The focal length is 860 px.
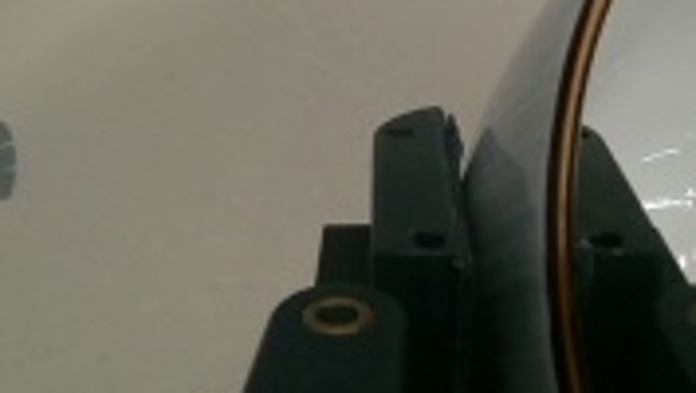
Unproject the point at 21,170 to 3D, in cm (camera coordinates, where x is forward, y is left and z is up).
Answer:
(15.1, 5.6, 0.5)

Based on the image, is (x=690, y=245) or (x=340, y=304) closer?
(x=340, y=304)

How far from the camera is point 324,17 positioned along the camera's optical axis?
173 millimetres

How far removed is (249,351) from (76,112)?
5.3 centimetres

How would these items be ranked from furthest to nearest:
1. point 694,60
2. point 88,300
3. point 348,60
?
point 348,60 > point 88,300 > point 694,60

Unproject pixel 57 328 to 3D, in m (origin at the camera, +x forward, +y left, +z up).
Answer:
(0.146, 0.048, -0.021)

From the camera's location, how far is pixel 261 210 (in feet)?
0.520

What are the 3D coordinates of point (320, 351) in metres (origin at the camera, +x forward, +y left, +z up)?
(0.067, 0.002, -0.012)

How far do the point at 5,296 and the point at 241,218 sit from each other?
1.62 inches

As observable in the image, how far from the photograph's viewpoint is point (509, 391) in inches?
3.03

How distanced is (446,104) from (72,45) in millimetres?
73

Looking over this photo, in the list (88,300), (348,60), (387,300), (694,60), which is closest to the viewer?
(387,300)

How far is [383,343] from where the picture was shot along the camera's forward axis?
6.7 centimetres

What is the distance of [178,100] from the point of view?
0.161 meters

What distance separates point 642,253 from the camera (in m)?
0.072

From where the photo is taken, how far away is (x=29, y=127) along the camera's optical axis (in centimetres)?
15.4

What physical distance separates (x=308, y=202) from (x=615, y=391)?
9.2cm

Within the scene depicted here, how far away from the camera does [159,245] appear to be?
0.501ft

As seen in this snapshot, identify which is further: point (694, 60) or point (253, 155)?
point (253, 155)

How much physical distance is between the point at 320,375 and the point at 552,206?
24mm

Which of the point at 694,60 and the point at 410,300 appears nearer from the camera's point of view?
the point at 410,300

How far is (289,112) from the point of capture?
6.51 inches
